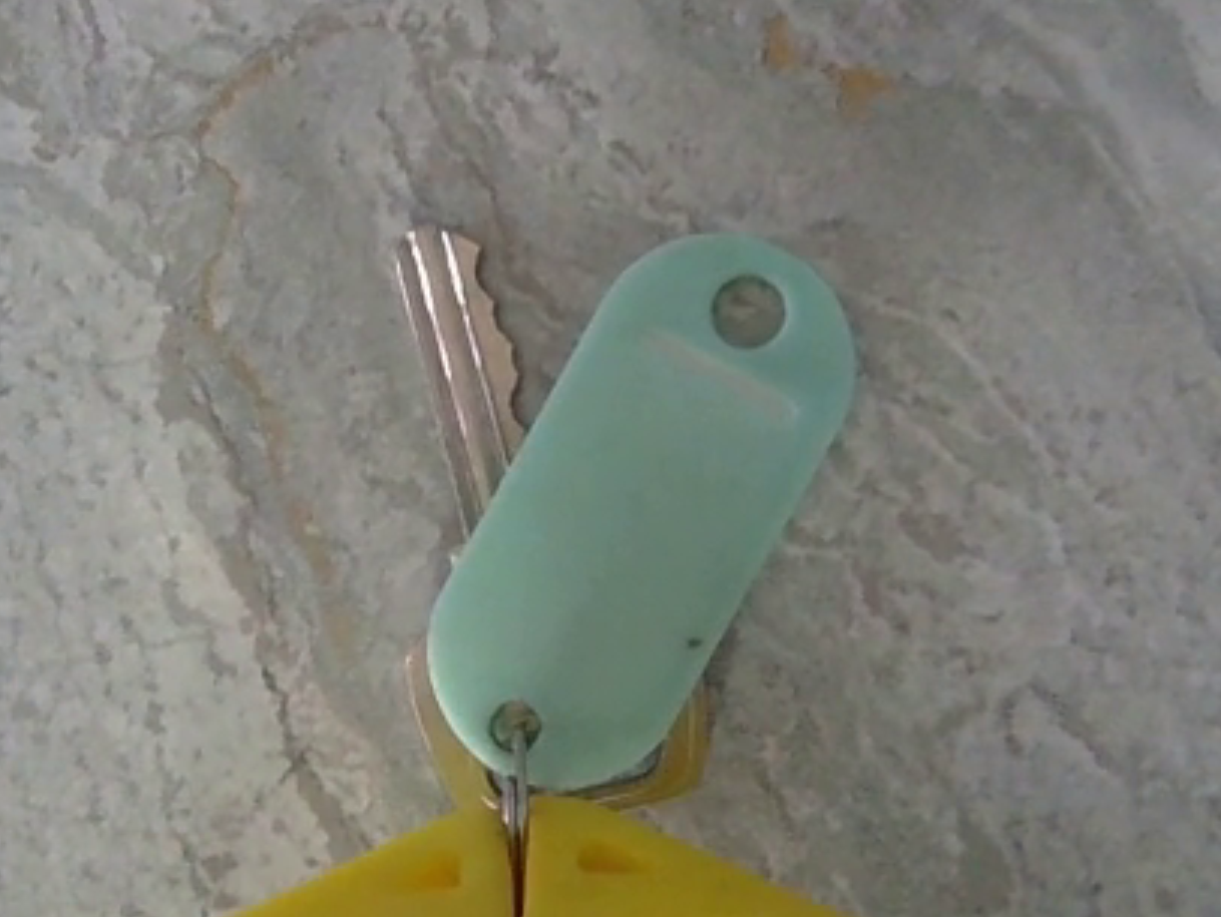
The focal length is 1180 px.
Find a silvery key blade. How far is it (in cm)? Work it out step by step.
Pixel: (455, 347)
Opposite edges: (433, 227), (498, 478)
Size in pixels = sqrt((498 - 433)**2 + (478 - 227)**2) = 259 px
Physical size ~ 2.3 cm
Depth = focal length * physical size / size in pixels = 1180 * 2.3 / 259 = 10.5 cm
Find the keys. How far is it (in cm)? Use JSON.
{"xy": [648, 497], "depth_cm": 9.9}
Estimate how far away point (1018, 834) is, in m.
0.095
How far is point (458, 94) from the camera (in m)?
0.104
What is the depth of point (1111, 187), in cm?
9.4
